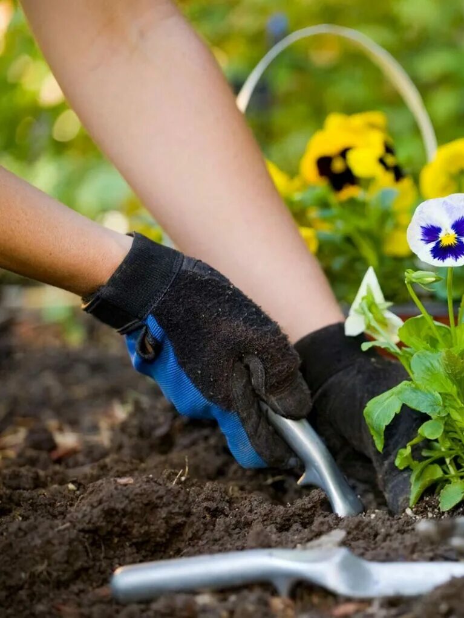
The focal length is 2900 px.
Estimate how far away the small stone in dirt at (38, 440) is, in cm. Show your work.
Endpoints: (24, 442), (55, 442)
Physical size ~ 2.7 cm
Apparent size = 55 - 24 = 31 px
Depth = focal length * physical size / apparent size = 2900 * 2.7 / 31 = 252.6 cm
